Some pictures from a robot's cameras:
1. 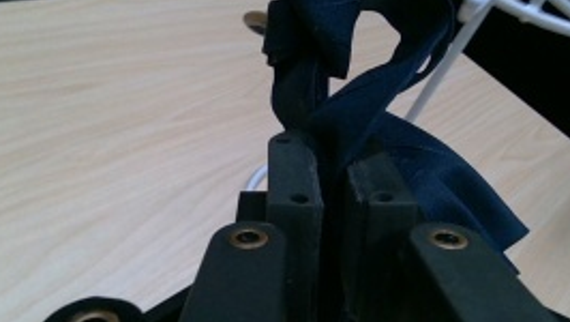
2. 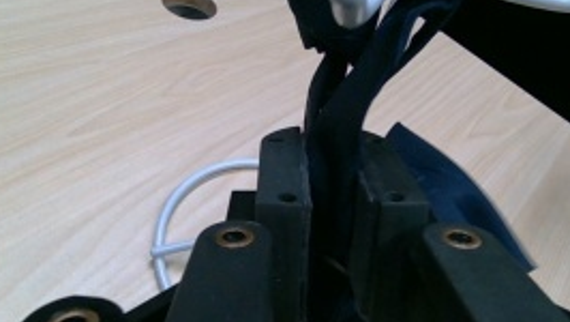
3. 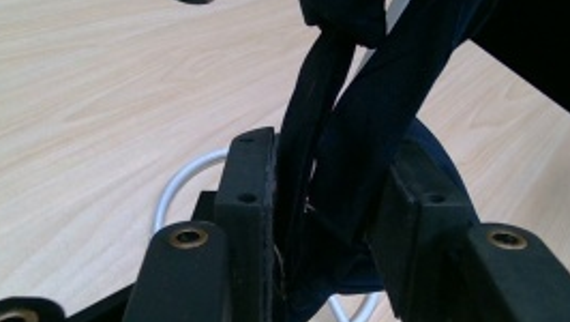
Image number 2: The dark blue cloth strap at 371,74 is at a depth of 93 mm.
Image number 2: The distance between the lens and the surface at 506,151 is 426 mm.
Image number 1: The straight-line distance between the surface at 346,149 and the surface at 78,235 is 221 mm.
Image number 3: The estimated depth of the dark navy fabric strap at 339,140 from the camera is 95 mm.
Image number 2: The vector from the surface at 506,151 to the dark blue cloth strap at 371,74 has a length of 383 mm.
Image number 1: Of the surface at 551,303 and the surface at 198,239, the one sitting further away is the surface at 551,303.
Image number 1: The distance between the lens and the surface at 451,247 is 73 mm.
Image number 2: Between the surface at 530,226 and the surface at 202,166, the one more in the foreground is the surface at 202,166.
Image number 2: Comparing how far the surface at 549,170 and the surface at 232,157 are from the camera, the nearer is the surface at 232,157.
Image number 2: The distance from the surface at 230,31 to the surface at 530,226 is 303 mm.
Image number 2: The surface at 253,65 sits 398 mm from the camera.
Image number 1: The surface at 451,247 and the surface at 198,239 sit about 238 mm from each other.
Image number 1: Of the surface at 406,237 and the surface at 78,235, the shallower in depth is the surface at 406,237.
